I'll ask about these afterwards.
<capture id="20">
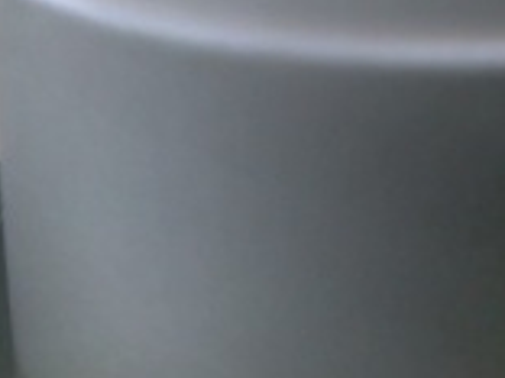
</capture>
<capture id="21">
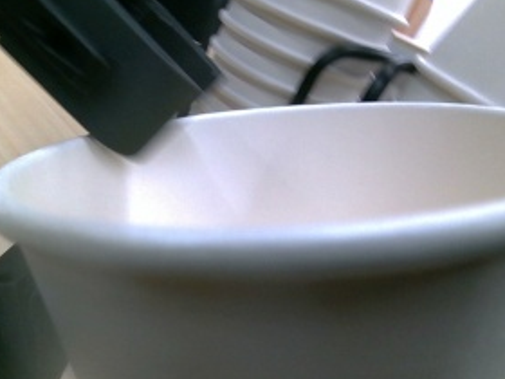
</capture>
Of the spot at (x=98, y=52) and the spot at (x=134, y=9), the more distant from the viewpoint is the spot at (x=134, y=9).
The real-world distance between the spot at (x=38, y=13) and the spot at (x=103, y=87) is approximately 2 cm.
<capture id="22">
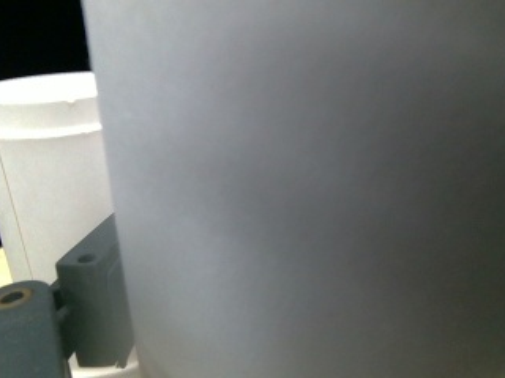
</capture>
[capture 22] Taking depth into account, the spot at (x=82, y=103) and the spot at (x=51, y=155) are 2 cm apart.
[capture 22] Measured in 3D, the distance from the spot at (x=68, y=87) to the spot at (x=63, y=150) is 3 cm.
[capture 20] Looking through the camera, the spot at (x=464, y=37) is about 5 cm away.
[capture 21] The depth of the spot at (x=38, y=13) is 7 cm.
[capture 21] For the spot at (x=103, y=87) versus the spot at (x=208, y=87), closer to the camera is the spot at (x=103, y=87).
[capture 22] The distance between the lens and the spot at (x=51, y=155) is 11 cm.
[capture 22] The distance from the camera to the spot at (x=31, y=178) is 12 cm.
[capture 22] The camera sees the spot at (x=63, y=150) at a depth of 11 cm.
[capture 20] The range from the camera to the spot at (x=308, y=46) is 5 cm.
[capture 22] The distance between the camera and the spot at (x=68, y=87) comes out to 13 cm.
